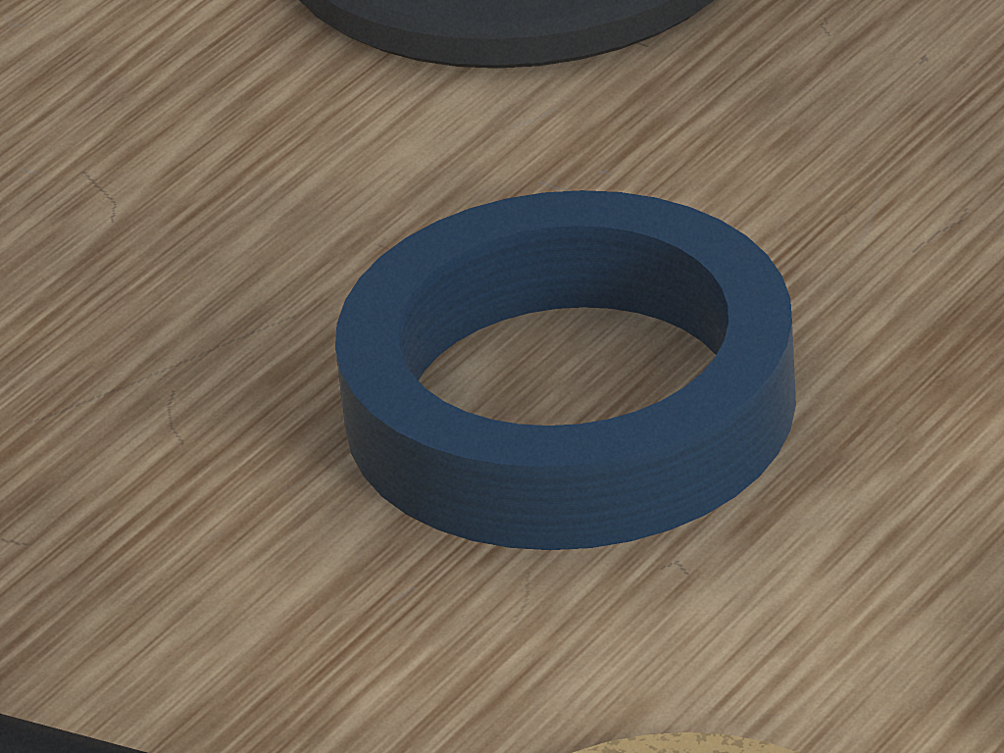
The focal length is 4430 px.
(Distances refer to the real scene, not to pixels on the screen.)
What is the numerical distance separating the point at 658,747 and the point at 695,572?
62mm

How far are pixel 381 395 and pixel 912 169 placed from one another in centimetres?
17.0

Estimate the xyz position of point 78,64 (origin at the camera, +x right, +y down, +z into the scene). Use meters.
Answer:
(-0.111, -0.082, 1.162)

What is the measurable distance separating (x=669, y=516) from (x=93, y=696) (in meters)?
0.134

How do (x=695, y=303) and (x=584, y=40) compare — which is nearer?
(x=695, y=303)

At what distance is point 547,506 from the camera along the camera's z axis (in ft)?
3.218

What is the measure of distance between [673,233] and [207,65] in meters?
0.172

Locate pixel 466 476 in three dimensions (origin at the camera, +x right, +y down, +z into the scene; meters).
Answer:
(-0.008, 0.022, 0.982)

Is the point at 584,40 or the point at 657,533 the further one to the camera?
the point at 584,40

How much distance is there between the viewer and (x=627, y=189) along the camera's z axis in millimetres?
1097

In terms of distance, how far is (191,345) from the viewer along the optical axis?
1.060 meters

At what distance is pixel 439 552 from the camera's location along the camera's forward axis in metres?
0.991

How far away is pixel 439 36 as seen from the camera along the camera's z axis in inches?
44.84

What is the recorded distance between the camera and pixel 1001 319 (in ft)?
3.423

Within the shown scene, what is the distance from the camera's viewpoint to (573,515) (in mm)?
982

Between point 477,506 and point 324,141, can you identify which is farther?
point 324,141

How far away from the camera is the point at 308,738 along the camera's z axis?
945 mm

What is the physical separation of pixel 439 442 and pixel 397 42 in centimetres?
19.2

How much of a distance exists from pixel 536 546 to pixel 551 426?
2.7 cm

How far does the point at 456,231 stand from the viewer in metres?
1.047

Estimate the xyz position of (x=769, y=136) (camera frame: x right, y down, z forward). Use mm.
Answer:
(67, -60, 1111)
